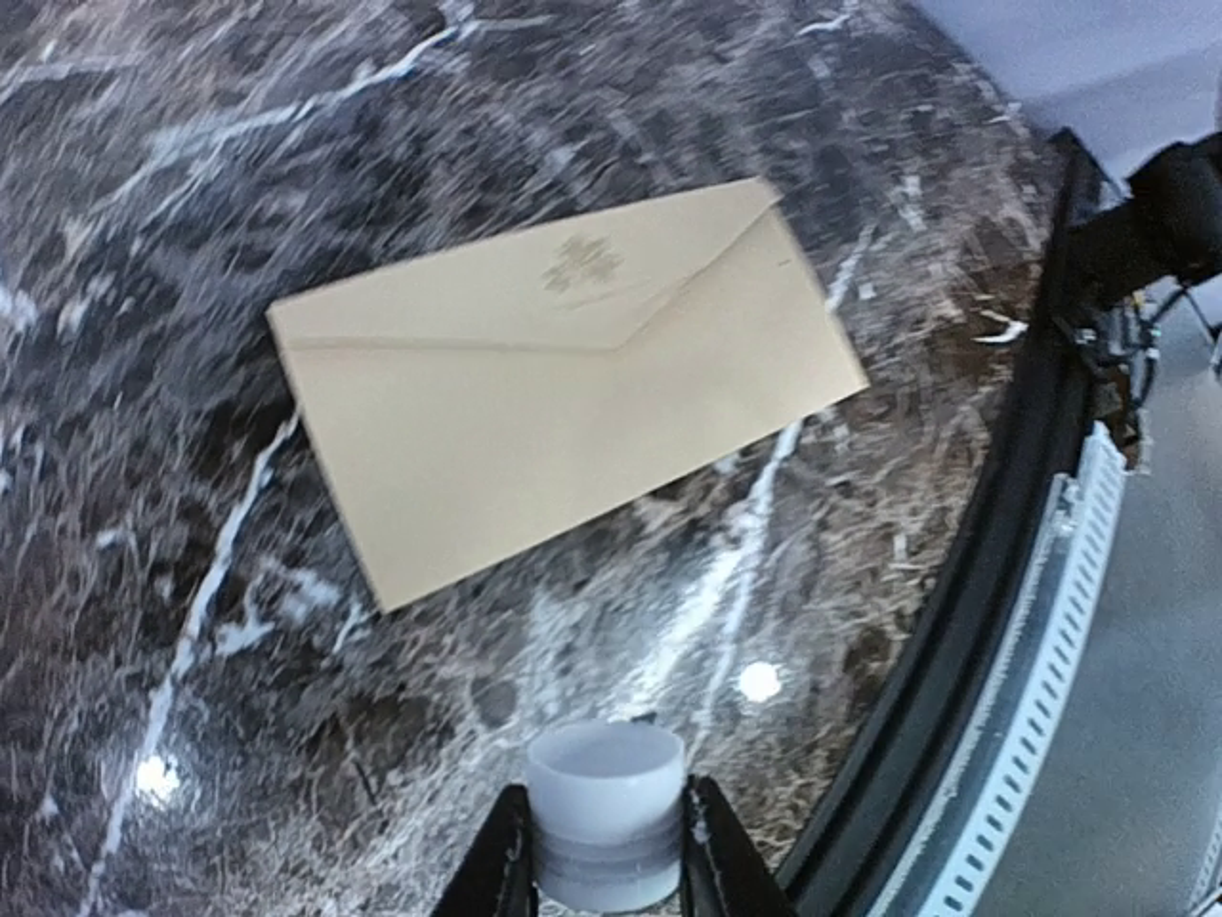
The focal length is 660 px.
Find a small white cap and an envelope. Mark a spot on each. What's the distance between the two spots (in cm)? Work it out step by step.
Small white cap: at (604, 782), depth ≈ 7.8 cm
Envelope: at (499, 390), depth ≈ 21.8 cm
Gap across the image ≈ 7.3 cm
Depth gap = 21.8 − 7.8 = 14.0 cm
Distance = √(gap across the image² + depth gap²) = √(7.3² + 14.0²) = 15.8 cm
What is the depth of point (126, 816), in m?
0.148
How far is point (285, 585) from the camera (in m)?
0.185
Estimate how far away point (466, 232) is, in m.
0.233
